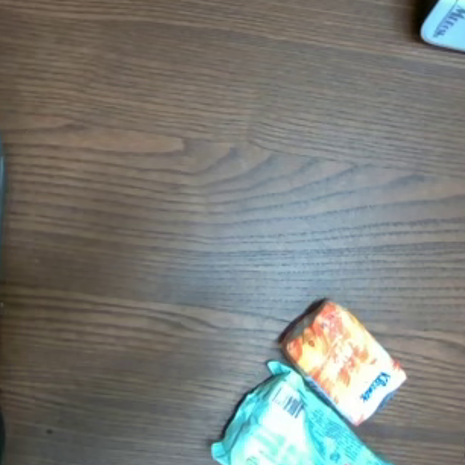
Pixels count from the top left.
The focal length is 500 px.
The physical length of the small orange packet at (332, 348) comes to roughly 8 cm.
For the small orange packet at (332, 348), the width is 5 cm.
The distance between the lens and the small orange packet at (332, 348) is 34 cm.
The z-distance from the camera to the teal packet at (292, 447) is 34 cm.
